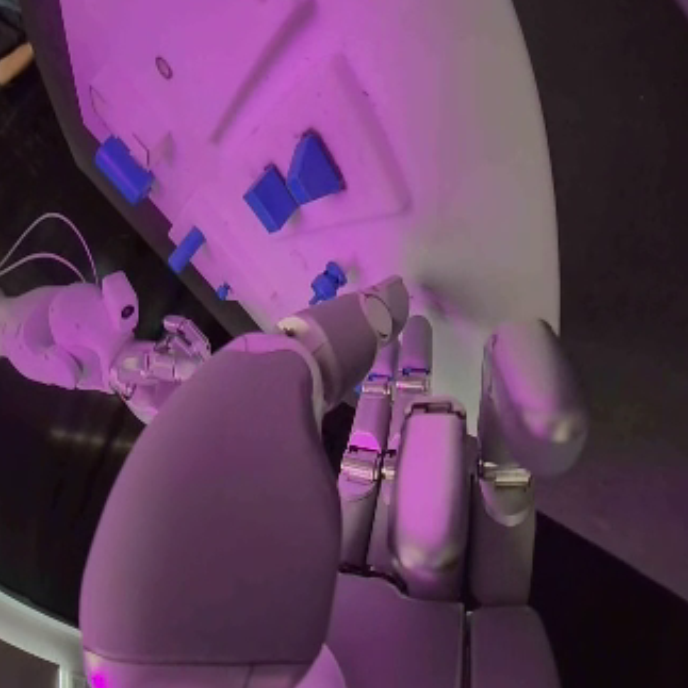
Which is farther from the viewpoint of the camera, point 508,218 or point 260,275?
point 260,275

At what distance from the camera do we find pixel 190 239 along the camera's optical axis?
235 millimetres

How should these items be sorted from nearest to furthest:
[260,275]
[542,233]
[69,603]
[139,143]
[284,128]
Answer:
[542,233]
[284,128]
[139,143]
[260,275]
[69,603]

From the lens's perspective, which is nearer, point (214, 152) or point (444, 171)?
point (444, 171)

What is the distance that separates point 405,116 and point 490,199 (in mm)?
35

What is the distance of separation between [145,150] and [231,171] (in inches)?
3.03

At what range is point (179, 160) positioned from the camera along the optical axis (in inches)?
7.45

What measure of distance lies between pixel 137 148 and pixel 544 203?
0.800 ft

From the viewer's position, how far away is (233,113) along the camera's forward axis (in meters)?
0.125

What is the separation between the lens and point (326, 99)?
92mm

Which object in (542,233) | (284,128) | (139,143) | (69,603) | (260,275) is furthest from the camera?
(69,603)

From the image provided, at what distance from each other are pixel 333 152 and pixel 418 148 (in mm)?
33

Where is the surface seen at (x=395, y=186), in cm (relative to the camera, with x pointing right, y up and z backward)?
(2.0, 4.9, -10.7)

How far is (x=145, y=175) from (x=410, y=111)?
0.266m

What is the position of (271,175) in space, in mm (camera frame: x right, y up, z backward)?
(-33, 66, -130)

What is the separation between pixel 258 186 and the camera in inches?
5.00

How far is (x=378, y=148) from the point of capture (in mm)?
99

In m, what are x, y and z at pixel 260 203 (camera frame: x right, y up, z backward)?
(-0.038, 0.054, -0.129)

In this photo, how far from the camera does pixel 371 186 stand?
11.1 centimetres

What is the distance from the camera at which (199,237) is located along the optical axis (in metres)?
0.239

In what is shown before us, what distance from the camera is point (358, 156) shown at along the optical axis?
0.103m

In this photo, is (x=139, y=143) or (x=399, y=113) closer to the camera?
(x=399, y=113)
